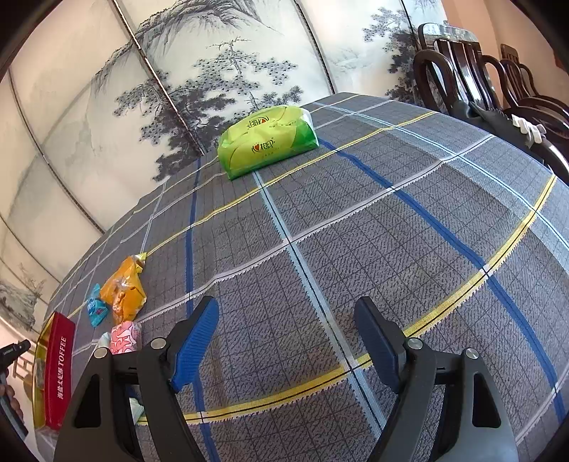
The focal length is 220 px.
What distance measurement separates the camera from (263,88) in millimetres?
550

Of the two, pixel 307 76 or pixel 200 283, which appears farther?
pixel 307 76

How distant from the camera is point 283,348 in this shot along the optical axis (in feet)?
0.40

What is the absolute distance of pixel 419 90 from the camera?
63.3 centimetres

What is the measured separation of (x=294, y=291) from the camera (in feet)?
0.49

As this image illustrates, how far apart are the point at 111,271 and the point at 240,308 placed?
1.010 feet

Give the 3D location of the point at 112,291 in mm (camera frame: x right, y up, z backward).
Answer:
(-190, -56, -180)

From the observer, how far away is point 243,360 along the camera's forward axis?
0.411ft

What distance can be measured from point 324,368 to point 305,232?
108mm

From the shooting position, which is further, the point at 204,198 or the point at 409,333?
the point at 204,198

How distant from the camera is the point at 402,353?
0.206 ft

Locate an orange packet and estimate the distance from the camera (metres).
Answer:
[125, 293], 0.176 metres

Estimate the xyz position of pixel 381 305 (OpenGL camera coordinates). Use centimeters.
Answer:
(5.7, -3.9, -11.8)

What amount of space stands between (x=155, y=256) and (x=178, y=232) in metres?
0.04

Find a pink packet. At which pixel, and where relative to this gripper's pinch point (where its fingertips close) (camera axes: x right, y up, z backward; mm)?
[125,336], offset (-150, -52, -19)

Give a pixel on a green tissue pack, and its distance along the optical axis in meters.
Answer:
[267,140], 0.264 meters

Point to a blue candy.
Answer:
[96,309]

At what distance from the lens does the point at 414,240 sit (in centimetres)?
13.6

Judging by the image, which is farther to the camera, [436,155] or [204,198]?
[204,198]

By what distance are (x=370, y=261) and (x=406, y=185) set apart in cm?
9.0

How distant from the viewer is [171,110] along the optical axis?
48.1 centimetres
